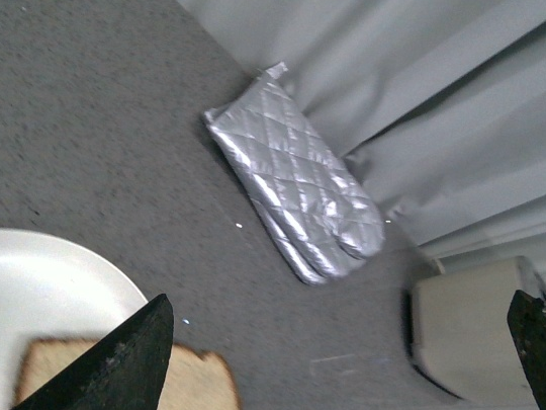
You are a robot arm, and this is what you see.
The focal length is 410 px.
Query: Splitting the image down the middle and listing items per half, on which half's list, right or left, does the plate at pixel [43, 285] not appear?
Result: right
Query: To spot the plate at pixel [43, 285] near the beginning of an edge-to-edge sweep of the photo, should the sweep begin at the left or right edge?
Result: left
